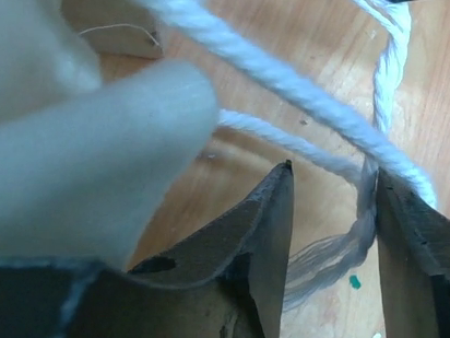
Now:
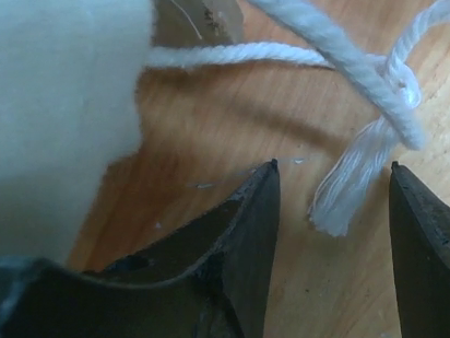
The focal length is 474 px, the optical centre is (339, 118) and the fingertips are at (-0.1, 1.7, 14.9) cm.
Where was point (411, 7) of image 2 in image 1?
[313, 18]
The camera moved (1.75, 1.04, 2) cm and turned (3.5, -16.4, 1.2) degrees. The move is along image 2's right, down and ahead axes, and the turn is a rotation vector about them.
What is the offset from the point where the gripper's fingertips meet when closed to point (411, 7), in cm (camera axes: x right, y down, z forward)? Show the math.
In image 1: (313, 18)
Lens distortion: small
With the camera's turn undone = (313, 18) rotated by (-3.5, 16.4, -1.2) degrees = (448, 45)
Shift in y = 45 - 7 = 38 px
Pixels from centre = 45 - 118 = -73 px
Depth = (focal length * move down - pixels from centre * move ahead) / shift = (474 * 1.04 - (-73) * 2) / 38 = (492.96 - (-146)) / 38 = 638.96 / 38 = 16.8 cm
Right of the camera = (x - centre x) * depth / focal length = (411 - 339) * 16.8 / 474 = 2.6 cm
Down from the camera = (y - centre y) * depth / focal length = (7 - 118) * 16.8 / 474 = -3.9 cm
Offset = (right, down, depth) - fingertips = (2.6, -3.9, 16.8) - (-0.1, 1.7, 14.9) = (2.7, -5.6, 1.9) cm
Between the fingers? no
